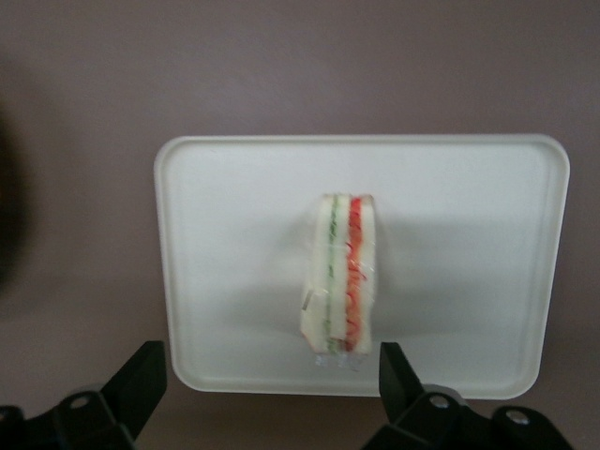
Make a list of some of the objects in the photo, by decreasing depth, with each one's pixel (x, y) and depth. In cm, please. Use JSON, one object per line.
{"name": "white plastic tray", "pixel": [470, 226], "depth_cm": 34.6}
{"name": "wrapped sandwich", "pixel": [339, 292], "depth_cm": 29.8}

